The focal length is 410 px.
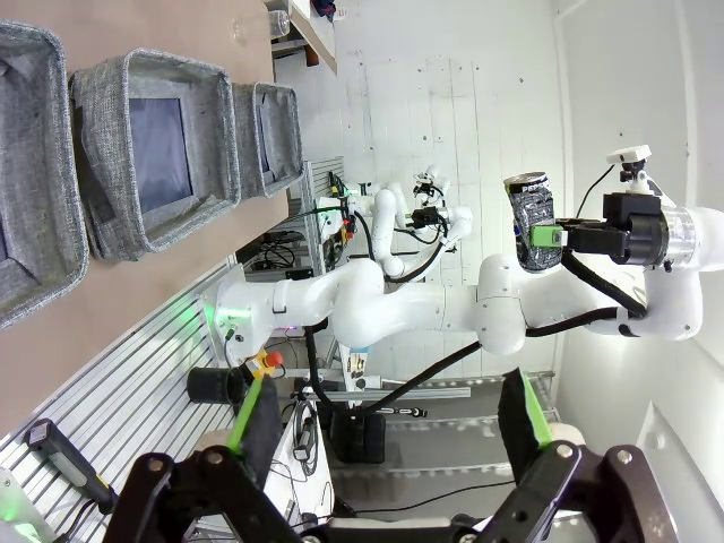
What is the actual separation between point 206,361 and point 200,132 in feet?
1.74

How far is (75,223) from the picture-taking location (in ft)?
0.93

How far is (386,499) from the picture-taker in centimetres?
296.7

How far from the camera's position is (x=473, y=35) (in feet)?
9.99

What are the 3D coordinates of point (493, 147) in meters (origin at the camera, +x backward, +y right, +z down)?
(-3.340, 1.097, -1.139)

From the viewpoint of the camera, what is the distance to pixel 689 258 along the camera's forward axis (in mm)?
407

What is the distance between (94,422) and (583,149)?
3.47 m

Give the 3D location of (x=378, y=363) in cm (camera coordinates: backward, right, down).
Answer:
(-411.0, 10.9, 86.3)

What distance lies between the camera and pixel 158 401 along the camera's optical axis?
68.8 cm

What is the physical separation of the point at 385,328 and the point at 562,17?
3412 millimetres

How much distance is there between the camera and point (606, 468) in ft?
0.28

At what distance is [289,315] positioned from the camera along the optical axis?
929 mm

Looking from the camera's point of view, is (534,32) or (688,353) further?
(534,32)

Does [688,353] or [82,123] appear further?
[688,353]

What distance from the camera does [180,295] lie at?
2.634 ft

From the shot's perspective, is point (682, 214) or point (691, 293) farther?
point (691, 293)

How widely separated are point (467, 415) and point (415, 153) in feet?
8.10

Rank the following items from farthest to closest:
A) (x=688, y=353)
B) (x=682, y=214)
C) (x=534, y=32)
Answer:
(x=534, y=32) > (x=688, y=353) > (x=682, y=214)

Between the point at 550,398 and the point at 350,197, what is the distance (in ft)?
10.27

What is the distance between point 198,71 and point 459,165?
3.19 metres

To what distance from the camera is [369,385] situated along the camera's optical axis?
8.533ft

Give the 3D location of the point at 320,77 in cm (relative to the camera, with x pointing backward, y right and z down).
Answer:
(-332.1, -41.5, -177.7)

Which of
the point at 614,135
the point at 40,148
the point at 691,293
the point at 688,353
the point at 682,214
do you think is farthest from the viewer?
the point at 614,135
